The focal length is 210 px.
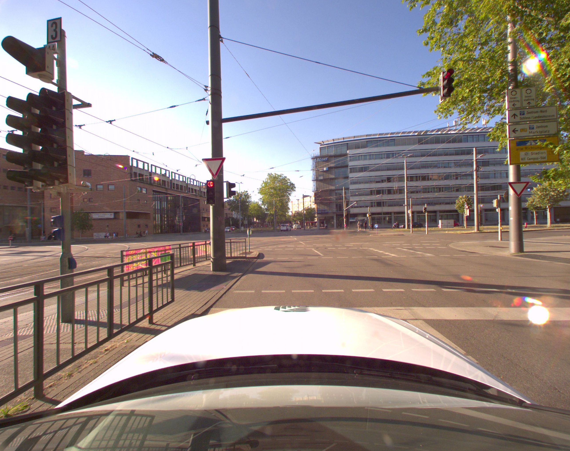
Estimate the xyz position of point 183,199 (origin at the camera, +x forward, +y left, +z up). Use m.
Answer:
(70.51, 33.12, 8.36)

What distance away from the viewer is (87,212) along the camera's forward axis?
2115 inches

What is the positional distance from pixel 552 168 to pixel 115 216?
78.7 metres

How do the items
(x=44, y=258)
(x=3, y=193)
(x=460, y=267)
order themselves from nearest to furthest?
(x=460, y=267)
(x=44, y=258)
(x=3, y=193)

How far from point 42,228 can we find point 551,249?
245 feet

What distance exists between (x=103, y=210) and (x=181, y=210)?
55.8 ft

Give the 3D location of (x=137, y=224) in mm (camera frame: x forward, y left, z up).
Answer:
(56512, 38273, 216)

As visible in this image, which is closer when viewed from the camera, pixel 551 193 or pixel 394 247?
pixel 394 247

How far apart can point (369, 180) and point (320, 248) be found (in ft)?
169

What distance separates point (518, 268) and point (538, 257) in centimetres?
338

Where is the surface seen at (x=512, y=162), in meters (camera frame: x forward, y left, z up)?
(9.86, -10.72, 2.93)

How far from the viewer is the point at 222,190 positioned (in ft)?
25.2

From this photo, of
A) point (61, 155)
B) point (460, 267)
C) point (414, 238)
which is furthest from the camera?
point (414, 238)

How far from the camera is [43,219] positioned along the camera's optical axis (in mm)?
47212

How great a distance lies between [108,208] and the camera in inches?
2103

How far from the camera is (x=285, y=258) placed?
1009 cm

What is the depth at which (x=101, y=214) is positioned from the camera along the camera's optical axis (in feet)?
175

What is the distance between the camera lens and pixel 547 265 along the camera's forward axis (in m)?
7.33

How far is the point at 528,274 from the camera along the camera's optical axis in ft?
20.4

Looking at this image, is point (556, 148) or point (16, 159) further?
point (556, 148)

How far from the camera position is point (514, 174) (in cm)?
5556

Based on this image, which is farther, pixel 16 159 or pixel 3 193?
pixel 3 193

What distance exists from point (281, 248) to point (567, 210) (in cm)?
9463
